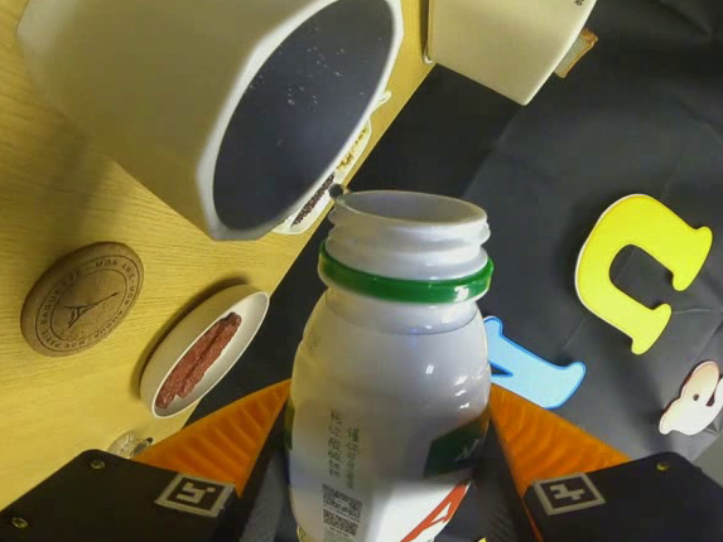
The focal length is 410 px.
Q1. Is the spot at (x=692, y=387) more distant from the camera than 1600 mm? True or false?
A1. False.

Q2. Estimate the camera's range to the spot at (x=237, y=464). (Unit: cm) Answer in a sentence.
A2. From the viewpoint of this photo, the spot at (x=237, y=464) is 9.2 cm away.

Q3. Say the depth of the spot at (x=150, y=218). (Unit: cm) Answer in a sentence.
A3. Looking through the camera, the spot at (x=150, y=218) is about 21.7 cm away.

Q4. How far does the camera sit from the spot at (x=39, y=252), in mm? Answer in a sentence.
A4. In camera coordinates, the spot at (x=39, y=252) has a depth of 147 mm.

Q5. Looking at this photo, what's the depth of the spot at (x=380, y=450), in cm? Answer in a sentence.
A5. Looking through the camera, the spot at (x=380, y=450) is about 8.9 cm away.

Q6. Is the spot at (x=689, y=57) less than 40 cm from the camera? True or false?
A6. False.

